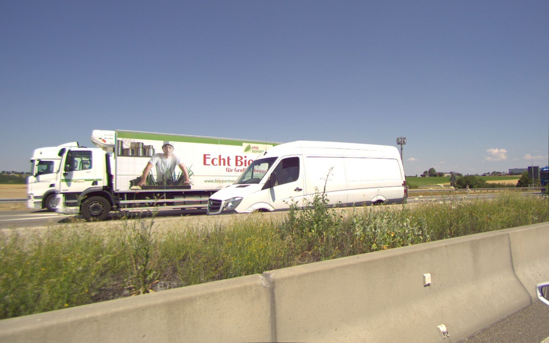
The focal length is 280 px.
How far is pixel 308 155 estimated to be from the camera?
7997 millimetres

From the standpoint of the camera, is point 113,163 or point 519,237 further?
point 113,163

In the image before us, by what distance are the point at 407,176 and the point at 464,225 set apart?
5855mm

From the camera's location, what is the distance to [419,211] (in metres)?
4.78

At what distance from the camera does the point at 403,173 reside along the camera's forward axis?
1001cm

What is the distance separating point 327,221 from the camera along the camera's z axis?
3.63 m

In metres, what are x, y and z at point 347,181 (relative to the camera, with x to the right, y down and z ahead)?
(2.17, 0.23, 8.59)

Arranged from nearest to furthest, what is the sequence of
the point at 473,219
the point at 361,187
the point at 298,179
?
the point at 473,219, the point at 298,179, the point at 361,187

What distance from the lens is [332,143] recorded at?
28.2ft

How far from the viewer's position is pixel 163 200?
43.3ft

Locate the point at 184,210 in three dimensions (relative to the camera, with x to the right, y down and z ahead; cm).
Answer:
(-483, 185, 1473)

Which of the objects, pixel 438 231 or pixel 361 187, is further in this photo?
pixel 361 187

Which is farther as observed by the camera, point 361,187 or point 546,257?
point 361,187

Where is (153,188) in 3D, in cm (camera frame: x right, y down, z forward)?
(-540, 61, 1238)

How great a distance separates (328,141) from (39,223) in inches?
408

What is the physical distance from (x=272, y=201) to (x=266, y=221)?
3.92 metres

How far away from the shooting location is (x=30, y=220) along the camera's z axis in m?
11.0

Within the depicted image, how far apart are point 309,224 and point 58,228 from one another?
8915 millimetres

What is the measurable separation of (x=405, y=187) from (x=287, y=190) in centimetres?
498

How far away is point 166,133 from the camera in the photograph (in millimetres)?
12760

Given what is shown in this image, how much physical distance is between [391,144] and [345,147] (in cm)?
235

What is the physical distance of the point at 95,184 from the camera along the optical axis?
447 inches

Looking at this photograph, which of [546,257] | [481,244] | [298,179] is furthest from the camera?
[298,179]
